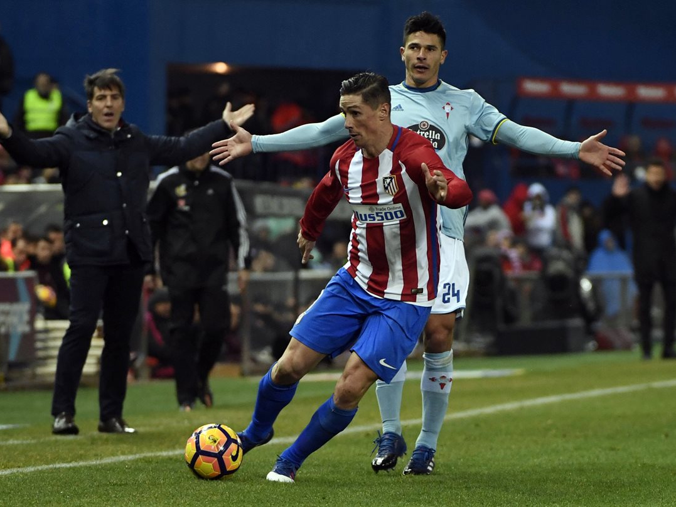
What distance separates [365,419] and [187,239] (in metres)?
2.60

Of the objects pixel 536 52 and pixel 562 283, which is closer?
pixel 562 283

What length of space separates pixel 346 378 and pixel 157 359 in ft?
59.4

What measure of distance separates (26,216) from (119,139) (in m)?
15.7

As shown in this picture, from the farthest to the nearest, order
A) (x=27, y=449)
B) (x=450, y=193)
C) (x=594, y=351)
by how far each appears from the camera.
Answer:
(x=594, y=351)
(x=27, y=449)
(x=450, y=193)

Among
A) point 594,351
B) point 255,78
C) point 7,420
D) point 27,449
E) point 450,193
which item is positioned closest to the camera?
point 450,193

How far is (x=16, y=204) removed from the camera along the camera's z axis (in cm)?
3396

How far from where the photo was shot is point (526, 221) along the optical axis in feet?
158

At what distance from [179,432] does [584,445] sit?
2925 millimetres

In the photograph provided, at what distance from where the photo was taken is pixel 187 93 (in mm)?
52466

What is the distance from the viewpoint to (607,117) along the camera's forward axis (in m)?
60.5

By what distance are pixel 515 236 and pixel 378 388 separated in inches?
1281

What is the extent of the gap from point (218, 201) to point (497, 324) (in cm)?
1753

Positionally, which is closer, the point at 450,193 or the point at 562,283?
the point at 450,193

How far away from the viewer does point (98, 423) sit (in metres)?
19.3

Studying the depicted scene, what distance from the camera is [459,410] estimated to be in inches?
880

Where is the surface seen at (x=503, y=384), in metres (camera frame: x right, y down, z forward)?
(1.69, 1.34, 28.20)

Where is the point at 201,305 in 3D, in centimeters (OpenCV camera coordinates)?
(-111, 42, 2259)

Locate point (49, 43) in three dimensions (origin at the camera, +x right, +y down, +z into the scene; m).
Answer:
(-5.29, -3.85, 50.62)

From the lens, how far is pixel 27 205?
111ft

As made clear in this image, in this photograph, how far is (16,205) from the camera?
33996 mm

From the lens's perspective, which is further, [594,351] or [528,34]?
[528,34]

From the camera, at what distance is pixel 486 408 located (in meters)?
22.6
